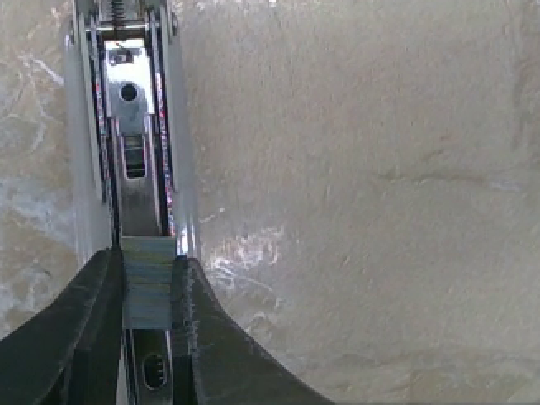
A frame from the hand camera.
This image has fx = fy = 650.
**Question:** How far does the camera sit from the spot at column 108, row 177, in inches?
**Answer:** 6.0

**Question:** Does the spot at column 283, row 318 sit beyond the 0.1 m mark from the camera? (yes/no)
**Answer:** Yes.

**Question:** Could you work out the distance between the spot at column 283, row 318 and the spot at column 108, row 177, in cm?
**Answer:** 7.5

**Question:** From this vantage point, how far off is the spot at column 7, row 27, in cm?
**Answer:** 16.5

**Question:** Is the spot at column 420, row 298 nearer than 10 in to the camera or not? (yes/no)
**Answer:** Yes.

